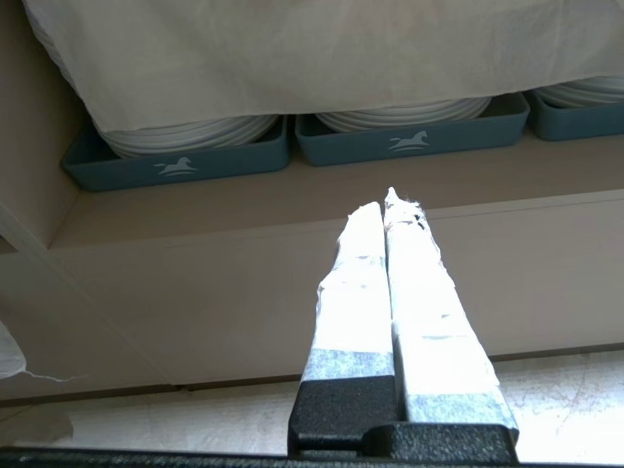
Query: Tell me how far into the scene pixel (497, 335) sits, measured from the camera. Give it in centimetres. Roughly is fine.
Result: 60 centimetres
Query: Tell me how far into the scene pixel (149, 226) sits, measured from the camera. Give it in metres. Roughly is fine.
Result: 0.46 metres
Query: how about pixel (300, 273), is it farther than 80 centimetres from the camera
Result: no
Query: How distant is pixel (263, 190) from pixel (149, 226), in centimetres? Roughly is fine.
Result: 13 centimetres
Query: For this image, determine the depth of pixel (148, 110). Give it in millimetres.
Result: 437 millimetres
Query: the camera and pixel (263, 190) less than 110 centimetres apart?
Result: yes
